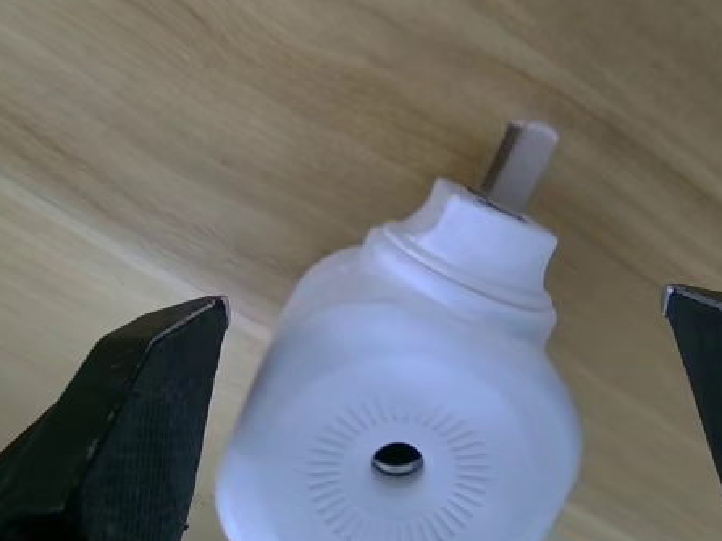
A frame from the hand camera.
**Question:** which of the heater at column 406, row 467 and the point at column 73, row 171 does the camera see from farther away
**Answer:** The point at column 73, row 171.

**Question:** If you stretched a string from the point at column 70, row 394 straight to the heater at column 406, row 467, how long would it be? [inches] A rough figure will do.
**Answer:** 2 in.

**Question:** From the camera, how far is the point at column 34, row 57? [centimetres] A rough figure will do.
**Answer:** 12 cm.

